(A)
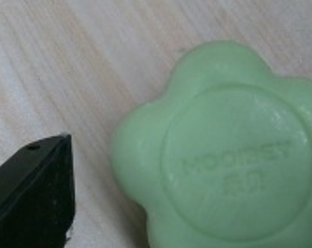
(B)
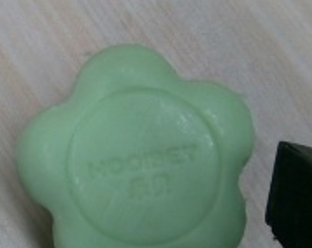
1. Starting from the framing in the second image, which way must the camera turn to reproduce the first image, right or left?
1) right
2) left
2
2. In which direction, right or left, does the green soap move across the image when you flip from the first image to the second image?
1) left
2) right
1
